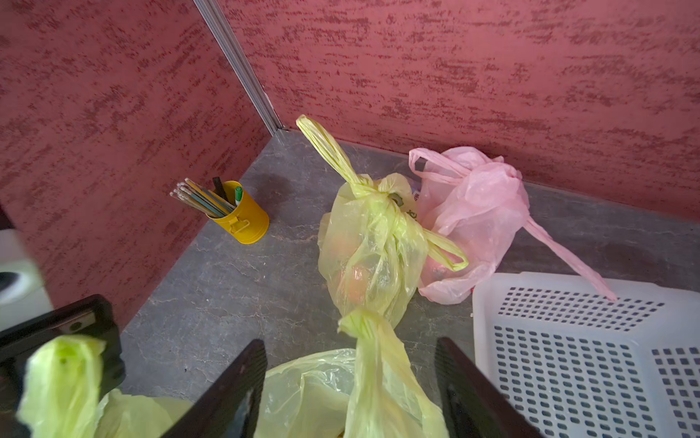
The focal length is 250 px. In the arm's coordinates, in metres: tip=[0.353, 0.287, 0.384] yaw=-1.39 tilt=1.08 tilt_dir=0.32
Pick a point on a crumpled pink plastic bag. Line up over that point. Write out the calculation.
Crumpled pink plastic bag: pixel (473, 211)
Going straight down, the gripper lands at: (404, 384)
Error right in the image ~ 0.123 m
Error up in the image ~ 0.179 m
Image right, in the arm's axes = (cos(yaw), sin(yaw)) = (cos(-1.39), sin(-1.39)) = (0.180, -0.984)
Image up, in the arm's axes = (-sin(yaw), cos(yaw)) = (0.984, 0.180)
Move = error right * image right + error up * image up = 0.123 * (0.180, -0.984) + 0.179 * (0.984, 0.180) = (0.198, -0.089) m
Goal = tip + move = (0.353, 0.287) + (0.198, -0.089) = (0.551, 0.198) m
Distance to move = sqrt(0.198**2 + (-0.089)**2) = 0.217 m
Lined up to begin with (within 0.02 m)? 0.217 >= 0.02, so no
